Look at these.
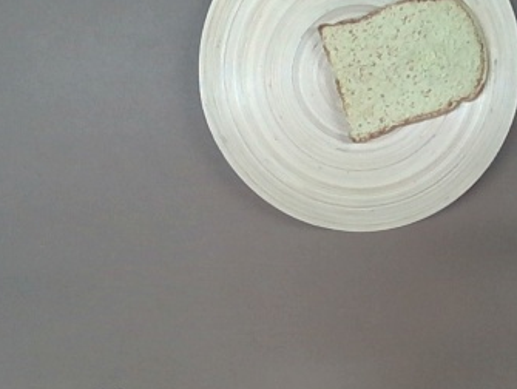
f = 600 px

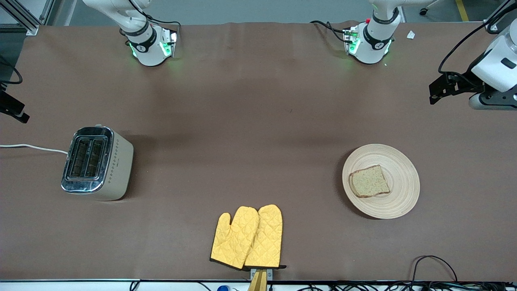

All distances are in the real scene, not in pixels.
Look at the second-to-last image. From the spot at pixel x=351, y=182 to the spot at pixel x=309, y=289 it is 13 centimeters.
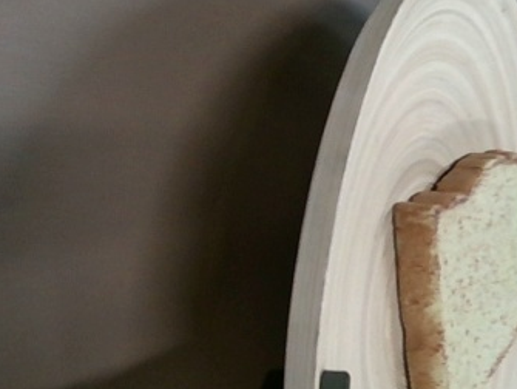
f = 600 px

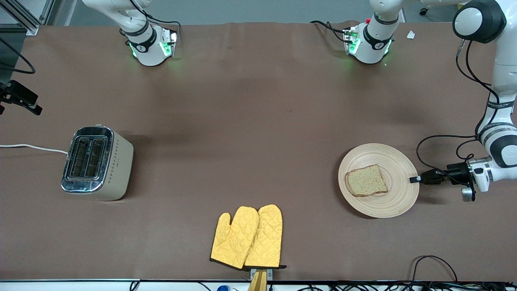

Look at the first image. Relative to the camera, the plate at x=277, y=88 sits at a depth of 60 centimeters.
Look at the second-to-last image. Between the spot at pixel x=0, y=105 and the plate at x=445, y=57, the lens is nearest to the spot at pixel x=0, y=105.
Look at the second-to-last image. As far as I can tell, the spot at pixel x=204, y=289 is 21 centimeters from the camera.
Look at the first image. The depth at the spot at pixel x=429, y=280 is 61 centimeters.
